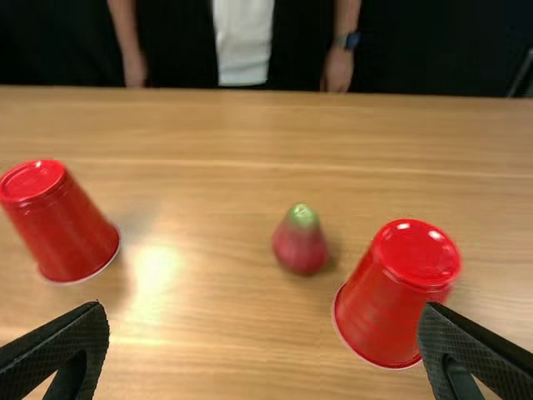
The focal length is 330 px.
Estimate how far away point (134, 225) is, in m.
0.41
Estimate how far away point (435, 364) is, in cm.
8.5
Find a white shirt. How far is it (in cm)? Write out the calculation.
Position in the image: (243, 21)
Edge pixels: (216, 42), (270, 42)
Apparent span = 270 - 216 = 54 px
Actual span ≈ 11.0 cm
Depth = focal length × actual span / apparent span = 330 × 11.0 / 54 = 67.2 cm
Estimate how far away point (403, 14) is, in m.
0.83
